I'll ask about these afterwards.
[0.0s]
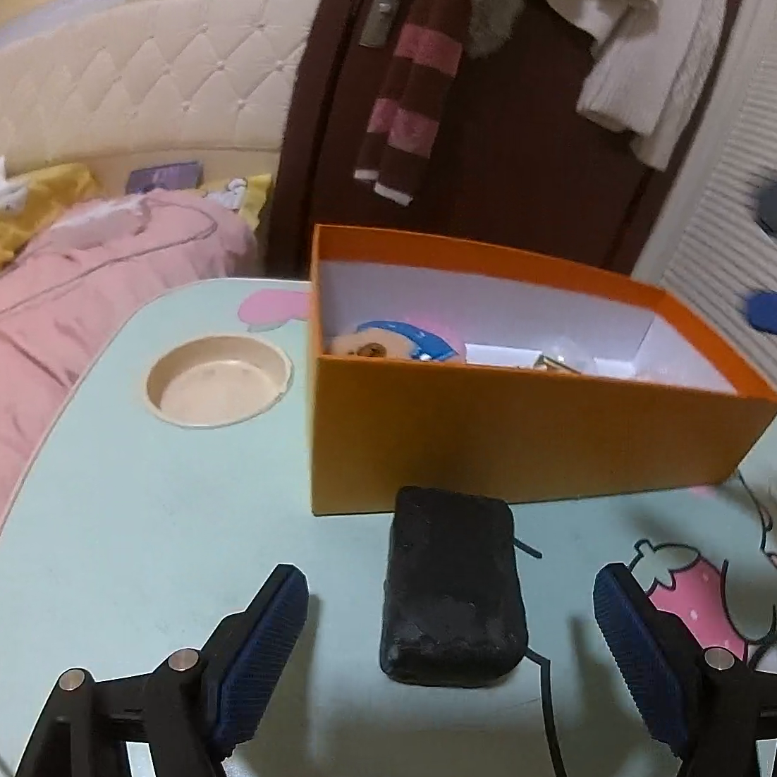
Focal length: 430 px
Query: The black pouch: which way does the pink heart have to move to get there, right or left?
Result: Right.
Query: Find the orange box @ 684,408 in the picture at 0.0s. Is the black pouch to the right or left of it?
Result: Left.
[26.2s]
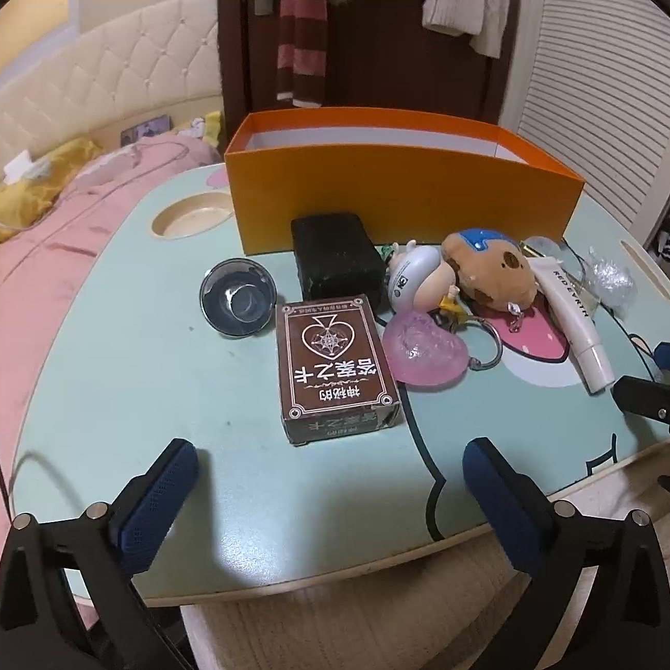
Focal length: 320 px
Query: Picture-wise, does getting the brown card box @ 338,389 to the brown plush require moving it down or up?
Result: Up.
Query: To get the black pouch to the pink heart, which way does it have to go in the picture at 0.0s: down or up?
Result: Up.
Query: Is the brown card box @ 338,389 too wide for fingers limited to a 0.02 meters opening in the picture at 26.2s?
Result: Yes.
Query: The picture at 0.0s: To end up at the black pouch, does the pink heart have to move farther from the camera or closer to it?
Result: Closer.
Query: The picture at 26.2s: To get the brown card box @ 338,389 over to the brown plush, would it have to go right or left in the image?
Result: Right.
